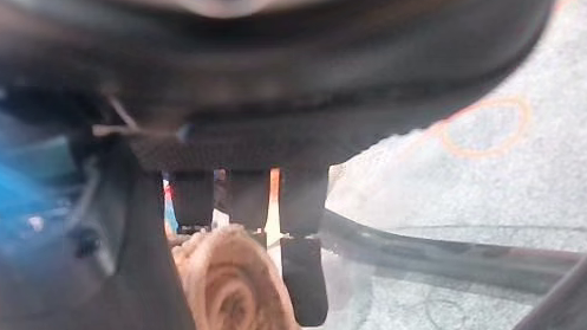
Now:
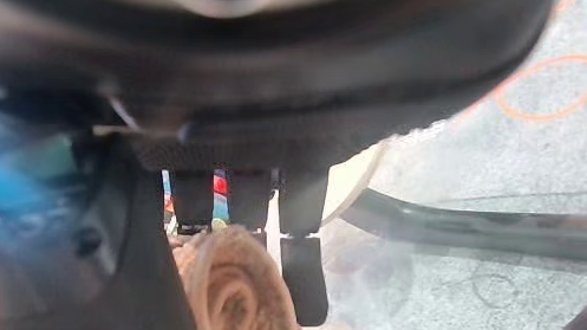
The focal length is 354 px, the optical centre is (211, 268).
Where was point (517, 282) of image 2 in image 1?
[466, 308]
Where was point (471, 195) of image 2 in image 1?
[428, 223]
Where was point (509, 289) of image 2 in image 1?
[458, 314]
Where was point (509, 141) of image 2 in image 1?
[464, 174]
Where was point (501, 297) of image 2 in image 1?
[450, 322]
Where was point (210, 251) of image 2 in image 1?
moved
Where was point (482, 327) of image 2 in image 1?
out of view
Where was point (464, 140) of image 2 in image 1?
[424, 171]
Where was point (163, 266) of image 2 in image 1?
on the gripper
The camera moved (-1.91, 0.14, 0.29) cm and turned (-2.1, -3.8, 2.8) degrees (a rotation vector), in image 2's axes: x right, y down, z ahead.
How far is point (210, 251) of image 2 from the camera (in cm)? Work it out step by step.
Same point in image 1: it moved, so can't triangulate
Estimated depth ~ 8.8 cm
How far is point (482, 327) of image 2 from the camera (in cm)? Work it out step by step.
Same point in image 1: out of view, so can't triangulate
Estimated depth ~ 53.0 cm
